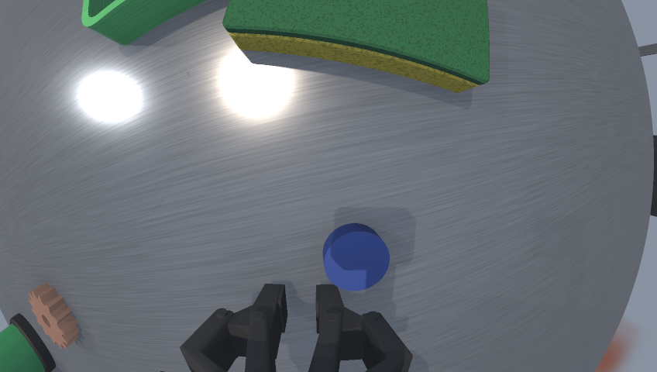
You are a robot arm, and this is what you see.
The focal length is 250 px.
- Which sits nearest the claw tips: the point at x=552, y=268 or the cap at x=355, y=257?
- The cap at x=355, y=257.
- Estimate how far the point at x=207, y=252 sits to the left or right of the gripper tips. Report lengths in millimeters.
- Left: 49 millimeters.
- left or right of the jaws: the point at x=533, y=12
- Right.
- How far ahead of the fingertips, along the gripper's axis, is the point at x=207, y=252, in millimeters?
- Approximately 8 millimeters.
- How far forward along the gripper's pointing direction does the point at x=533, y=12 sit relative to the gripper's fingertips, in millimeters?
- Approximately 24 millimeters.
